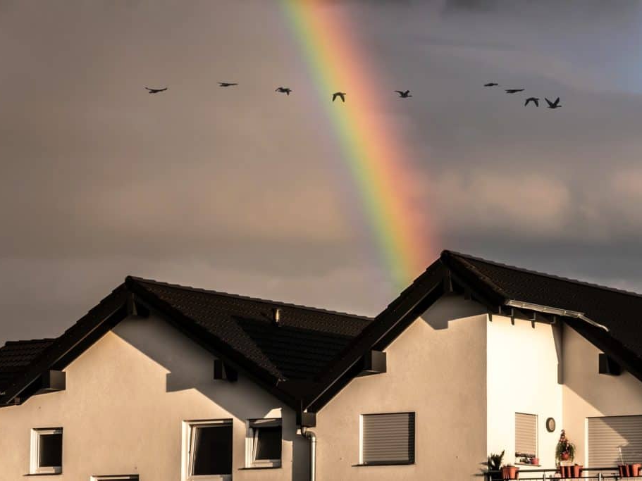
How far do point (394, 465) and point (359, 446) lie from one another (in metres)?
1.10

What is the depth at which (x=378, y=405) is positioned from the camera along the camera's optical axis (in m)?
35.0

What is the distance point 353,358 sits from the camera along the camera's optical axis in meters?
34.8

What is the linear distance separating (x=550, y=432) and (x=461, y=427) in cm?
236

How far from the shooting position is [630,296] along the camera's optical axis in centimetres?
3961

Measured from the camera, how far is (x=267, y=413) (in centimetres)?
3651

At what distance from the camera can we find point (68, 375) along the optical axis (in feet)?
130

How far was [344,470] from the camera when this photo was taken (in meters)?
35.2

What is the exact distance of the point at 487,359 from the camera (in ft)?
110

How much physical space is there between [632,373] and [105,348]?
13941mm

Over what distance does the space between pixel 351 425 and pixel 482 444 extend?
11.9ft

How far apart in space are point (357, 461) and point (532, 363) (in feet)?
15.5

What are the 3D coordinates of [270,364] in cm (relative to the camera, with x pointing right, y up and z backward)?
(-128, -314, -3748)

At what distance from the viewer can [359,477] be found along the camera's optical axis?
3487 centimetres

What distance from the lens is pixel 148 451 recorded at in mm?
37962

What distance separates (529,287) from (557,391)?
101 inches

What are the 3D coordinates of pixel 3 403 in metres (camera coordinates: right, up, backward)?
(-8.49, -4.38, -39.70)

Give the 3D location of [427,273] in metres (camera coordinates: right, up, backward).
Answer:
(2.45, -0.76, -34.17)
